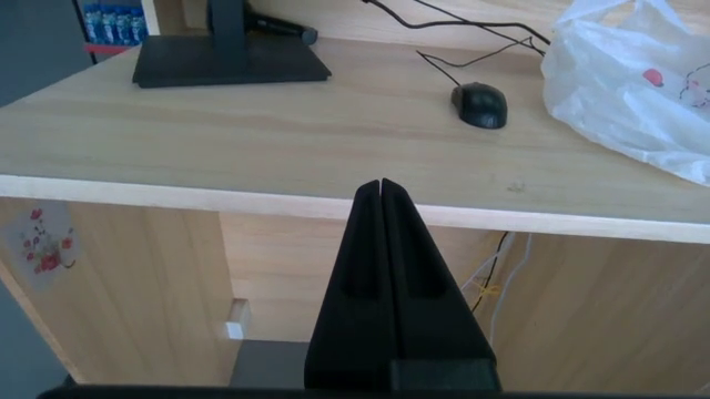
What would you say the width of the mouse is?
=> Maybe 5.4cm.
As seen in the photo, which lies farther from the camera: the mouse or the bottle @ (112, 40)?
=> That's the bottle.
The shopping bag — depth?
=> It's about 35.1cm away.
